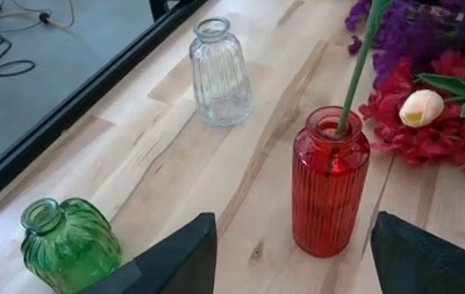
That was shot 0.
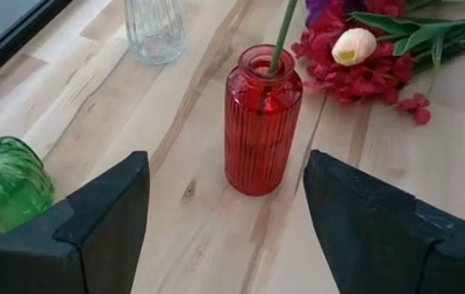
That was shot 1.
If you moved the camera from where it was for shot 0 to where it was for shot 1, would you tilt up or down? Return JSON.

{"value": "down"}

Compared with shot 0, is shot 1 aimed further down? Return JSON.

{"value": "yes"}

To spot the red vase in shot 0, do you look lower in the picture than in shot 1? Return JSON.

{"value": "yes"}

